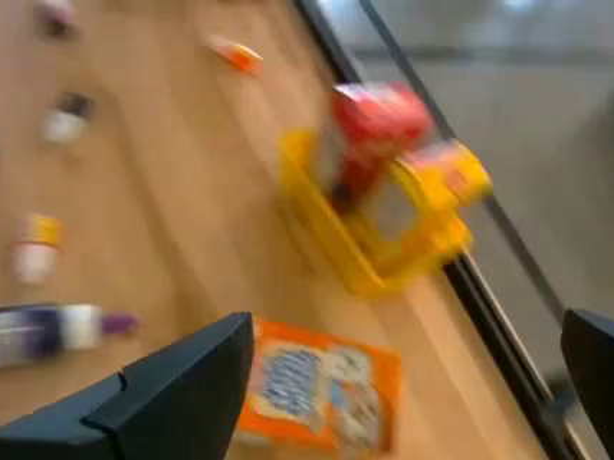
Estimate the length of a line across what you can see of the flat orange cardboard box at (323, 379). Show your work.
Actual size: about 7.3 cm
Edges: (313, 446), (331, 336)
Apparent size = sqrt((331 - 313)^2 + (446 - 336)^2) = 111 px
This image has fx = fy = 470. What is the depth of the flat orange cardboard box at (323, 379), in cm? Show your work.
Depth = focal length * actual size / apparent size = 470 * 7.3 / 111 = 30.9 cm
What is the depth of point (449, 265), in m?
0.451
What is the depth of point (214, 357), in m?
0.085
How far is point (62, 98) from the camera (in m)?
0.381
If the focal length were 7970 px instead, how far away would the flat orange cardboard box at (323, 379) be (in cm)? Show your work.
Depth = focal length * actual size / apparent size = 7970 * 7.3 / 111 = 524.2 cm
